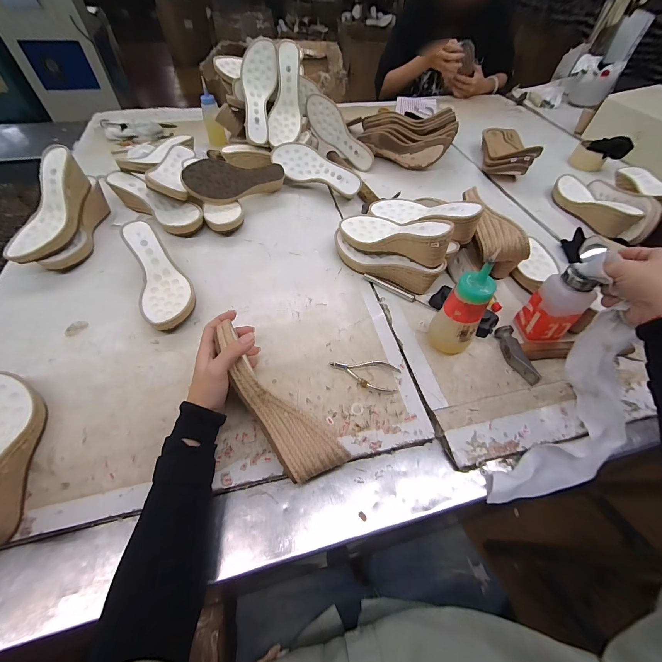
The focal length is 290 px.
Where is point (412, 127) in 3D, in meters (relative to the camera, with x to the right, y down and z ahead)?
(0.229, -0.571, 0.825)

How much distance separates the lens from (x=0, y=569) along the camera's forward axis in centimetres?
30.6

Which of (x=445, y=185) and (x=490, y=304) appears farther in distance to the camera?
(x=445, y=185)

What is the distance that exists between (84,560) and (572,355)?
2.128 feet

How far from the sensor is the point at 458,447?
0.378 meters

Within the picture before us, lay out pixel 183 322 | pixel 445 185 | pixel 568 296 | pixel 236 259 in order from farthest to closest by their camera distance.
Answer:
pixel 445 185, pixel 236 259, pixel 183 322, pixel 568 296

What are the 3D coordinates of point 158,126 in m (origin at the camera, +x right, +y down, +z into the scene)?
(-0.520, -0.616, 0.889)

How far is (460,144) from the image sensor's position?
2.909 ft

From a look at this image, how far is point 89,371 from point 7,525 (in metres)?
0.188

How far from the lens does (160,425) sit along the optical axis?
0.377 m

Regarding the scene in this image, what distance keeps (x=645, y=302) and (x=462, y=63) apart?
3.857ft

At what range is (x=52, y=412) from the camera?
1.274 ft

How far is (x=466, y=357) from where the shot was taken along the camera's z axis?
45.9 centimetres

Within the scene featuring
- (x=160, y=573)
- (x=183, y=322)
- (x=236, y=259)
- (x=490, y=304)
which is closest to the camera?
(x=160, y=573)

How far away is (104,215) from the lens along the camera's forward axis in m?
0.624

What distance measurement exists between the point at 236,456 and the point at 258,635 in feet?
0.874

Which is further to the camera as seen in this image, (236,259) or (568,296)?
(236,259)

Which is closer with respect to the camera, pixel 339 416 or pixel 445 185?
pixel 339 416

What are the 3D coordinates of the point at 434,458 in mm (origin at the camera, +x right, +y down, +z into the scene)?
(135, 166, 384)

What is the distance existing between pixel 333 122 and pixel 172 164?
41.9 cm

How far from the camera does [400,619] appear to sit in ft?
0.900

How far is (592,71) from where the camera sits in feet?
3.302

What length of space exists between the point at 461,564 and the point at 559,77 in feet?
5.457
